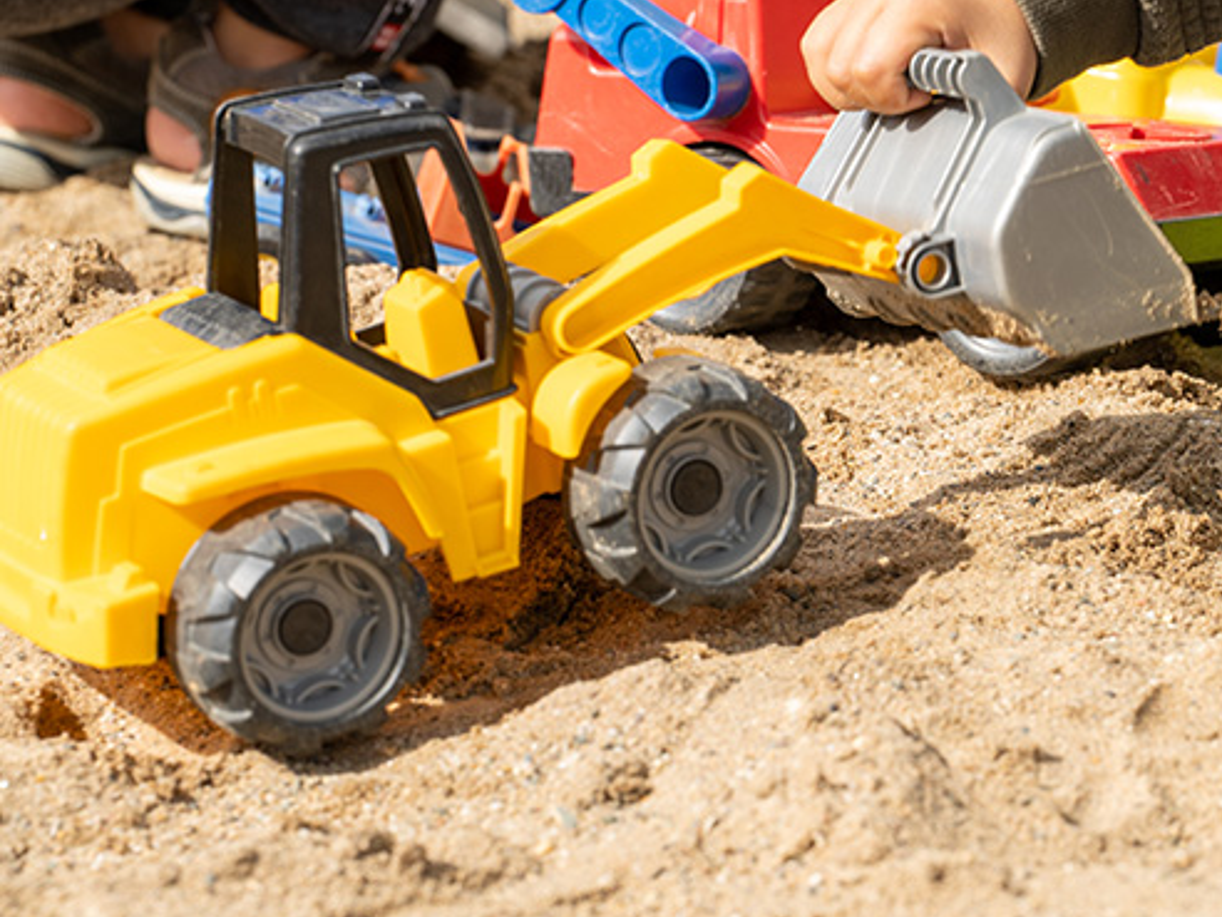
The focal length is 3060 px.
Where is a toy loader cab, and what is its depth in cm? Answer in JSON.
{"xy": [319, 247], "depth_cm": 79.6}
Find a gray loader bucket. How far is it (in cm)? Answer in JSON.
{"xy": [1002, 219], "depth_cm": 83.5}
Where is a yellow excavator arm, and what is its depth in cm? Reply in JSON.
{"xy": [684, 242], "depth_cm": 84.0}
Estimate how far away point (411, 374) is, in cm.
80.5
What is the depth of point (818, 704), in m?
0.782
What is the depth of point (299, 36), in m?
1.274
